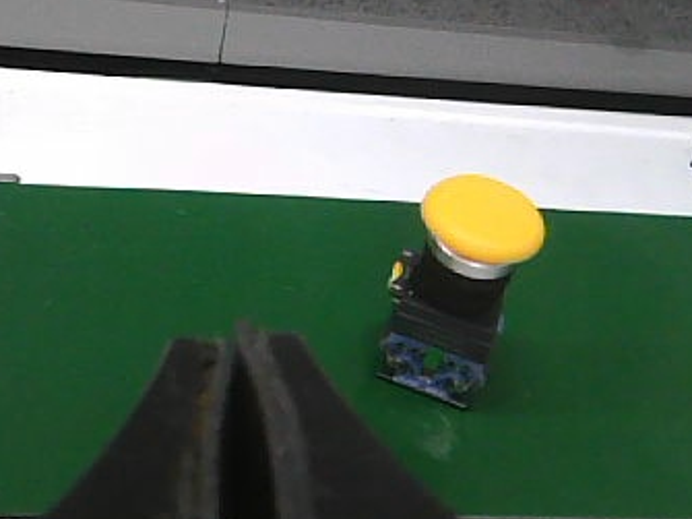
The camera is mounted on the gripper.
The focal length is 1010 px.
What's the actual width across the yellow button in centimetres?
3.9
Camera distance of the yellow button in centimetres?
32.7
